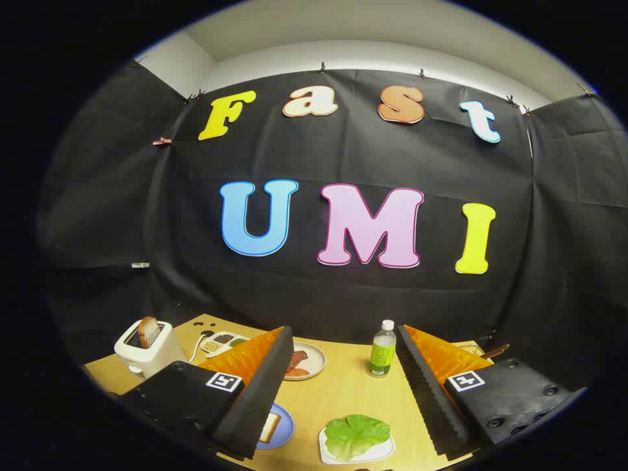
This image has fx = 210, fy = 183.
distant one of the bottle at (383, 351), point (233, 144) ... point (233, 144)
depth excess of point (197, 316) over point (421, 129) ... 20.8 cm
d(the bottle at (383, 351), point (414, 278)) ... 35.7 cm
